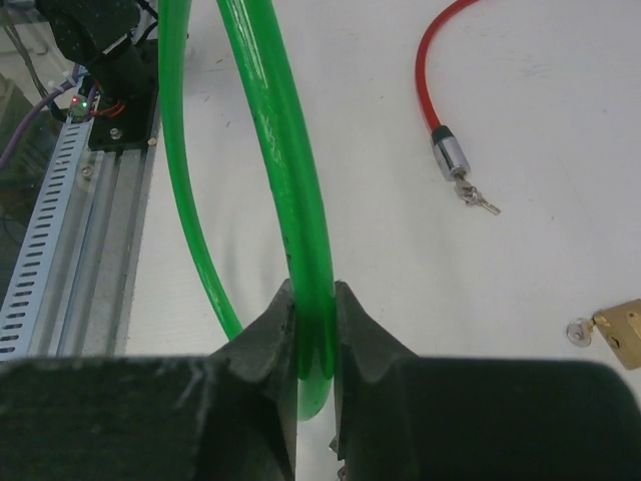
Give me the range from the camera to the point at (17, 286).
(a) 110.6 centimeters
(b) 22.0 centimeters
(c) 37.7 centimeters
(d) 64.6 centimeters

c

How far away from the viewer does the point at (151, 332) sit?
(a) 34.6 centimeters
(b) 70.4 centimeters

a

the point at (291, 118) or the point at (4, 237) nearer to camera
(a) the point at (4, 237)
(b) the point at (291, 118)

b

